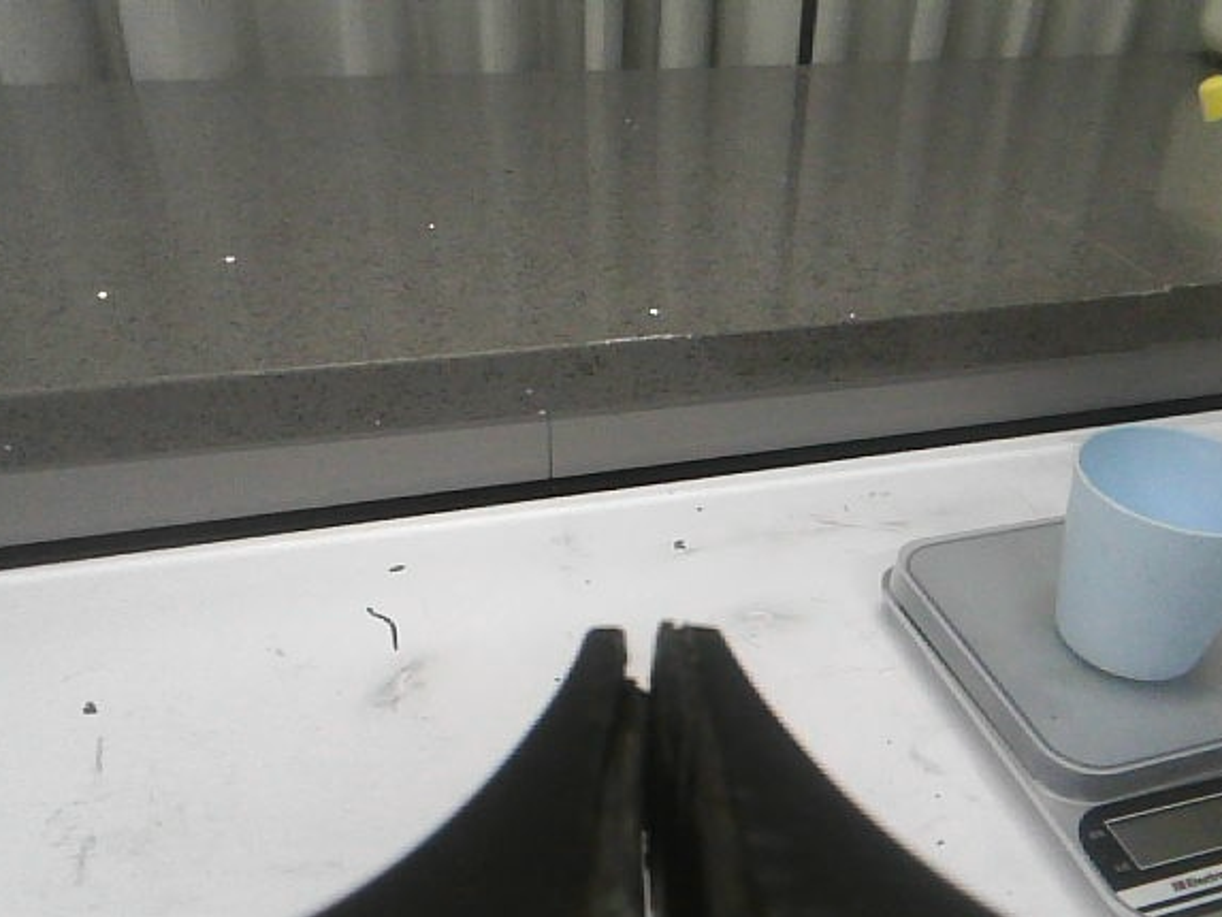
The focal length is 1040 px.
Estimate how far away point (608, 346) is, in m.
0.55
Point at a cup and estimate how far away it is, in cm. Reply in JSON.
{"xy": [1167, 547], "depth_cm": 37.3}
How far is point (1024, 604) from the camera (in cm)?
46.0
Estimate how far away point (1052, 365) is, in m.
0.64
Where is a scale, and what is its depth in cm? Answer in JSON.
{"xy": [1127, 692], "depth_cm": 41.7}
